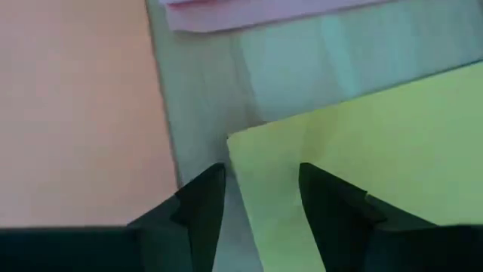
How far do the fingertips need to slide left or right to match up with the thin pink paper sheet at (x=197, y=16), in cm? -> 3.1 to the left
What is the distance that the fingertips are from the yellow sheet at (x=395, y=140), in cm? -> 6.4
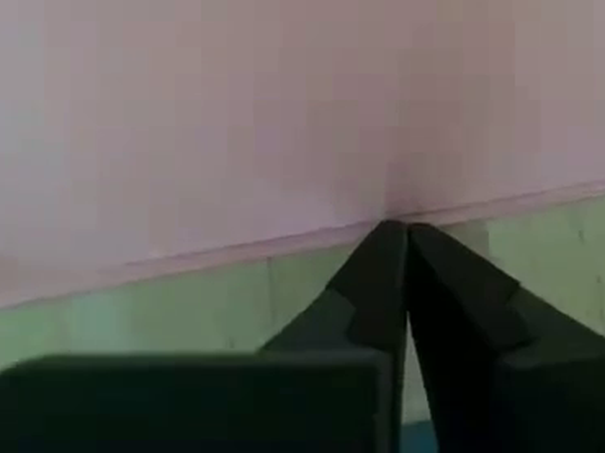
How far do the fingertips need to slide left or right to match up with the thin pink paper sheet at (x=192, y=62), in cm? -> 4.5 to the left
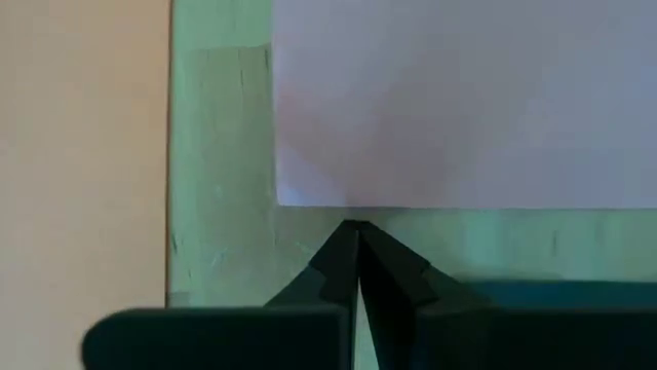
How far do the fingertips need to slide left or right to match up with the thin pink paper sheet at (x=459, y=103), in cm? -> 3.0 to the right
